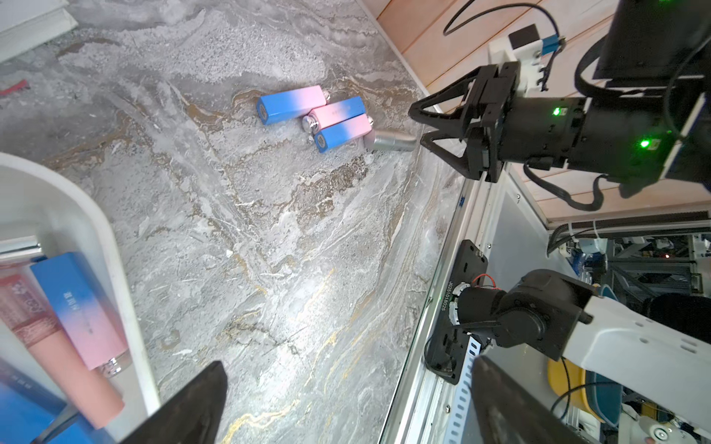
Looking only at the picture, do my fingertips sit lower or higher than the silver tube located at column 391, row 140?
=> lower
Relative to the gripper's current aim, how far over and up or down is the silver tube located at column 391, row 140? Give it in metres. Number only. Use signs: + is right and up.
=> [0.056, 0.035]
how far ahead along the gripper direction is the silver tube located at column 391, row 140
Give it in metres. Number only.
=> 0.282
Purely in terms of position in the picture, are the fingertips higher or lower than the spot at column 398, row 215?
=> lower
